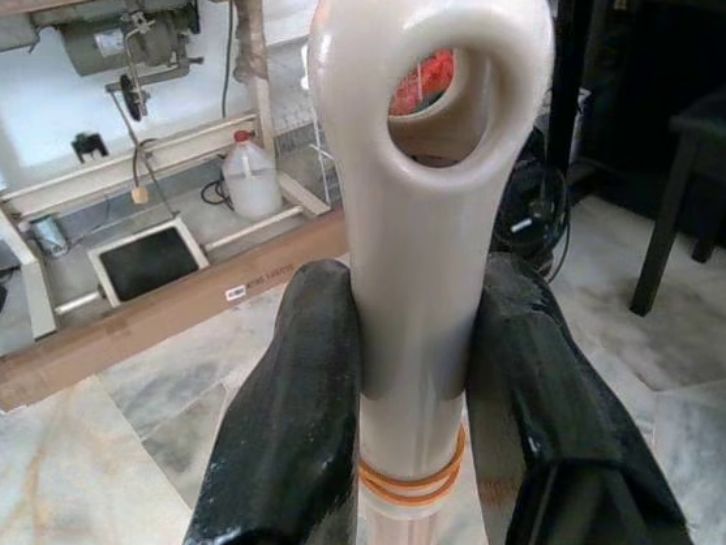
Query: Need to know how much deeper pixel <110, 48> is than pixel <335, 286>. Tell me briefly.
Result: About 106.2 centimetres further away.
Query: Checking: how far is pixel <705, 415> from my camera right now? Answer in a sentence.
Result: I'd estimate 90.1 centimetres.
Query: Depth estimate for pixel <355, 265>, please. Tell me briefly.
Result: Estimated at 8.3 centimetres.
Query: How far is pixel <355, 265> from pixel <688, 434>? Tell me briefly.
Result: Roughly 100.6 centimetres in a straight line.
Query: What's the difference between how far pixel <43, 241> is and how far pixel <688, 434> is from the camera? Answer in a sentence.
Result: That's about 53.0 centimetres.
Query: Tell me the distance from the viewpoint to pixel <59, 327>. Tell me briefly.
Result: Depth: 117.5 centimetres.
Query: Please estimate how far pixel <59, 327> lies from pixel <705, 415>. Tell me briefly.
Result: Best guess: 128.9 centimetres.
